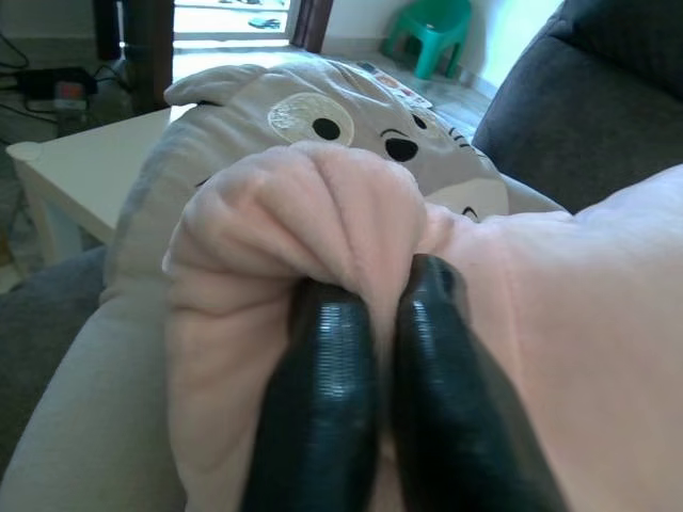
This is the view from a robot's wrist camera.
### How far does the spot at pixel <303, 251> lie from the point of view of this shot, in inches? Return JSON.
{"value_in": 3.2}

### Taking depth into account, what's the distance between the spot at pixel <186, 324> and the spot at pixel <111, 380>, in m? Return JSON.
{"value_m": 0.121}

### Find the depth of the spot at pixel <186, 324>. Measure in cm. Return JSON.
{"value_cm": 9.9}

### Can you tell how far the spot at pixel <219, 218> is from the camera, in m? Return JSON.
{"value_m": 0.085}

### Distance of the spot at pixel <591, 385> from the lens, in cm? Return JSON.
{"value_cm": 10.2}

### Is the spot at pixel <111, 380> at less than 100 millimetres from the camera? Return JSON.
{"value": false}

